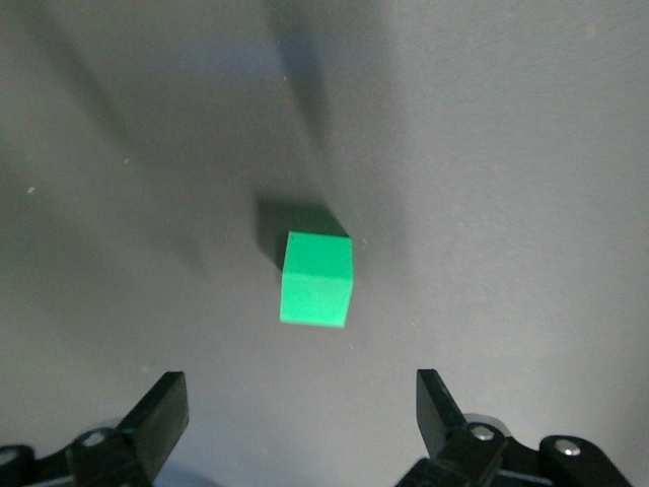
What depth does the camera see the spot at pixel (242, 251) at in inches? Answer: 9
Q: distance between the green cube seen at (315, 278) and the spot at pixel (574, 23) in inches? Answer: 6
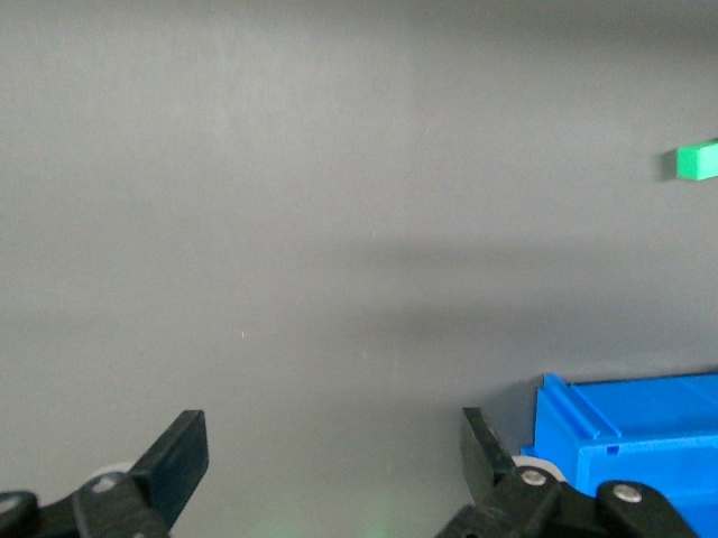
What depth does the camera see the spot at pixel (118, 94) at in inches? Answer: 19
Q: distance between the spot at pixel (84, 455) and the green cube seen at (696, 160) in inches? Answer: 34
